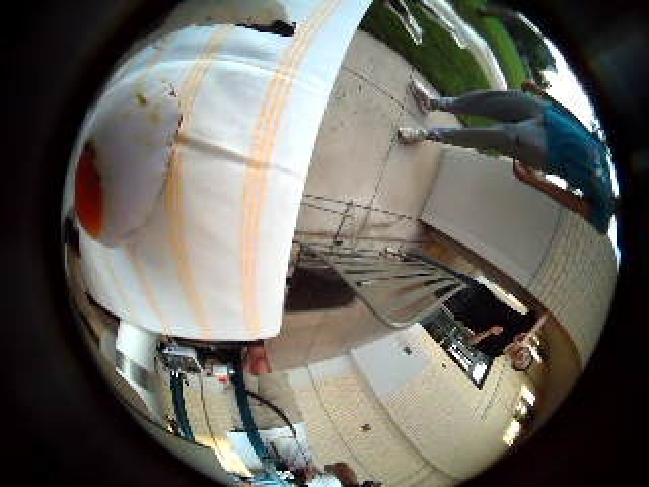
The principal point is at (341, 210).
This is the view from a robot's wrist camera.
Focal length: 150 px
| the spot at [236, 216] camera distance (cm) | 10.0 |
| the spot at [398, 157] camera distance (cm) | 101.1 |
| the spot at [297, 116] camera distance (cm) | 9.1 |
